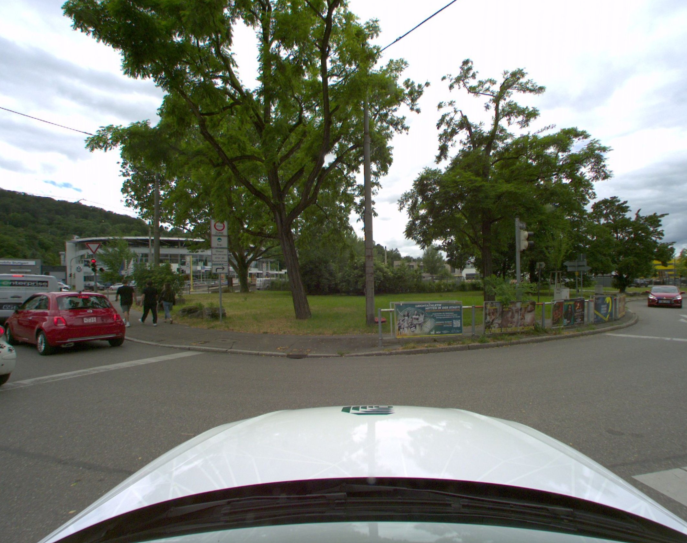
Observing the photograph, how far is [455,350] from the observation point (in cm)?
775

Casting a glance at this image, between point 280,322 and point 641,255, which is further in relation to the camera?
point 641,255

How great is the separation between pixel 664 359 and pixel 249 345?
9563mm

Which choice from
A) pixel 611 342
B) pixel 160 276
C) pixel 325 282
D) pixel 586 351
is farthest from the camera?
pixel 325 282

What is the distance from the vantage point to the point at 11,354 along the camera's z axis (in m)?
5.33

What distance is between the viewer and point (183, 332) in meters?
10.9

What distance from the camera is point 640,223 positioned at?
34684 millimetres

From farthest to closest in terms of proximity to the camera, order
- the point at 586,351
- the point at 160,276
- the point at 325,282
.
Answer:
1. the point at 325,282
2. the point at 160,276
3. the point at 586,351

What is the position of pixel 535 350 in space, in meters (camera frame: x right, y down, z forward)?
(4.68, 1.90, 7.28)

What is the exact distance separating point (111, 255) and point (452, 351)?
291ft

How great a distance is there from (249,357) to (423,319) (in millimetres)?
4540

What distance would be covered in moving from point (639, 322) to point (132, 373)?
17279 millimetres

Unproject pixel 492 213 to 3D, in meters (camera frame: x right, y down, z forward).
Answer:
(6.46, -2.48, 13.31)

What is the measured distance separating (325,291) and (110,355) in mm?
24320

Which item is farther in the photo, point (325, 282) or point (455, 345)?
point (325, 282)

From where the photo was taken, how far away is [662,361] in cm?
573

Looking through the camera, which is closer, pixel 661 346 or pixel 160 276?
pixel 661 346

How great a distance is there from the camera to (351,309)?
16015 millimetres

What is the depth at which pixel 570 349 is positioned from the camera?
731 cm

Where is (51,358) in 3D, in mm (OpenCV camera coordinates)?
(-6607, 1977, 7511)

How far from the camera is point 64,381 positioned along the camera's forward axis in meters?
5.72

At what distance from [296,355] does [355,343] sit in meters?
1.67

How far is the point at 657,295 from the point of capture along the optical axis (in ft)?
64.6
